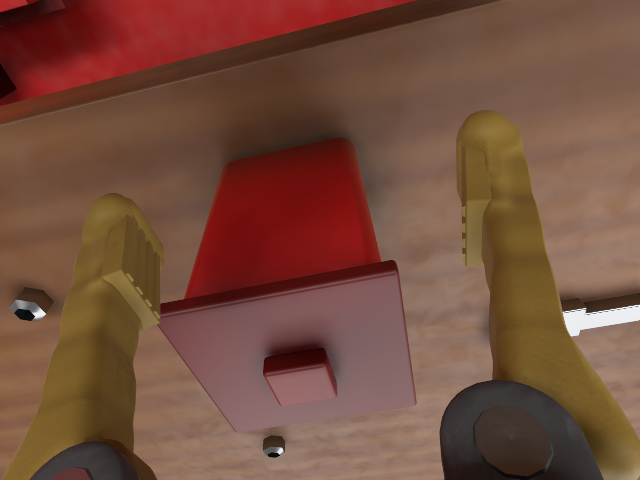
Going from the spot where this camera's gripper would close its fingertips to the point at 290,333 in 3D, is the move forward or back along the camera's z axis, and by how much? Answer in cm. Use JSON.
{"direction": "forward", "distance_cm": 3.8}

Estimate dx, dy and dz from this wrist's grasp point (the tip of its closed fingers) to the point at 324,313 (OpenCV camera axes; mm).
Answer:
(9, 46, 31)

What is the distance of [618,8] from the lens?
8.87 inches

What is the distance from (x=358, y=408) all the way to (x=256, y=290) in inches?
3.78

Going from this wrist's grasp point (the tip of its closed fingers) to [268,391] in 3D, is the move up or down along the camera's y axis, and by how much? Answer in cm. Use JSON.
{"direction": "down", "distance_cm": 9.0}

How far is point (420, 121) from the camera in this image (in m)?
0.26

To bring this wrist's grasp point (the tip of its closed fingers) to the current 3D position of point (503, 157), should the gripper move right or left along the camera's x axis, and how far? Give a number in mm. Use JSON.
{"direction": "right", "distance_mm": 54}

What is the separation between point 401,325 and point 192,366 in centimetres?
9.5

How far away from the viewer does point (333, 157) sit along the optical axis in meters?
0.24

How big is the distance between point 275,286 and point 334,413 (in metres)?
0.09

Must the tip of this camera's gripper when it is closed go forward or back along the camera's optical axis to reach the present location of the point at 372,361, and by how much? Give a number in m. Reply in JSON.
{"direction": "forward", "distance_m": 0.053}

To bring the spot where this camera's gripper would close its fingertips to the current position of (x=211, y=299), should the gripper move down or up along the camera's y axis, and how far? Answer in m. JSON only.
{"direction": "down", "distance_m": 0.040}

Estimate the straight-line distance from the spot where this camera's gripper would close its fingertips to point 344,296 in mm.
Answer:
49

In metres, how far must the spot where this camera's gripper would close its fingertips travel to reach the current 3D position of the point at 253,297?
0.05

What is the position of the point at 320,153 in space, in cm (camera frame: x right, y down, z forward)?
(0.0, -5.2, 24.9)

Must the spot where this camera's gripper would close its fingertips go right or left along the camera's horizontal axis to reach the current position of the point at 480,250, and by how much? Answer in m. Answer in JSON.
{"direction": "right", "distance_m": 0.047}

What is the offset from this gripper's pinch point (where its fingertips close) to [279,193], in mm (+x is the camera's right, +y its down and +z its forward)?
(-15, -9, 89)

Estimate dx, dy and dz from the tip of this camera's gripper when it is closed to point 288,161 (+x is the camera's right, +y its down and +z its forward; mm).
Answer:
(-12, -32, 116)

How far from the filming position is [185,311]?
16.2 cm

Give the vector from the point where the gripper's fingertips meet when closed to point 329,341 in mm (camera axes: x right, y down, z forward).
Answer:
(11, 60, 43)
